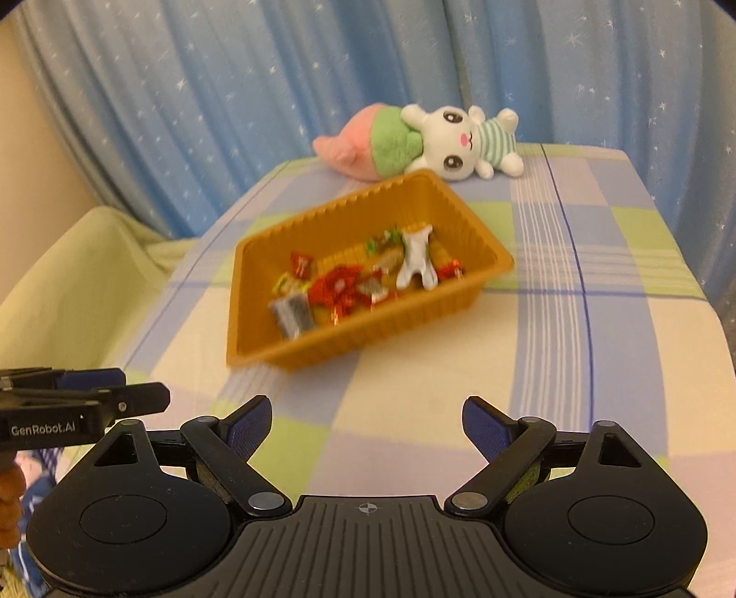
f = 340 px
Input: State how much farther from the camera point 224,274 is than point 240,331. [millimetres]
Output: The depth of point 224,274 exceeds that of point 240,331 by 195 millimeters.
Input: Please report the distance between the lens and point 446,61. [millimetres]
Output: Relative to the camera, point 446,61 sits at a depth of 550 millimeters.
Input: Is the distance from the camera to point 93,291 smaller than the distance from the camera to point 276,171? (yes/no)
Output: No
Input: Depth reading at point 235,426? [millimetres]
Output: Along the camera's viewing axis, point 235,426 is 95 millimeters out.
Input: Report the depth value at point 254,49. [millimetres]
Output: The camera depth at point 254,49 is 641 millimeters.
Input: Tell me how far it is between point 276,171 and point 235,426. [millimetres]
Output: Taking depth into account, point 276,171 and point 235,426 are 802 millimeters apart.
